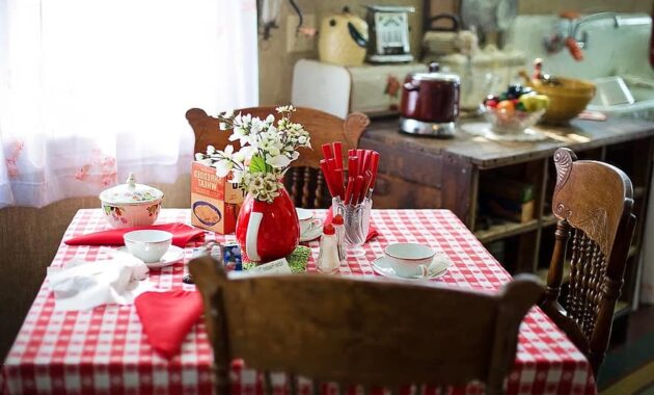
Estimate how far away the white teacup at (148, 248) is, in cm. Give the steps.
Opposite edges: (123, 240), (172, 240)
Physical size ≈ 10.0 cm
Apparent size = 172 - 123 = 49 px
Focal length ≈ 770 px
Depth = focal length × physical size / apparent size = 770 × 10.0 / 49 = 157.1 cm
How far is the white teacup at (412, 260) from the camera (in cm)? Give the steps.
Opposite edges: (384, 254), (435, 254)
Physical size ≈ 10.3 cm
Apparent size = 435 - 384 = 51 px
Depth = focal length × physical size / apparent size = 770 × 10.3 / 51 = 155.5 cm
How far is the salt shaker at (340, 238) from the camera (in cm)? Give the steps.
Opposite edges: (336, 214), (344, 262)
Physical size ≈ 10.3 cm
Apparent size = √((344 - 336)² + (262 - 214)²) = 49 px
Depth = focal length × physical size / apparent size = 770 × 10.3 / 49 = 161.9 cm
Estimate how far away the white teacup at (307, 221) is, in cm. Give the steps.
Opposite edges: (309, 209), (309, 238)
Physical size ≈ 6.8 cm
Apparent size = 238 - 209 = 29 px
Depth = focal length × physical size / apparent size = 770 × 6.8 / 29 = 180.6 cm
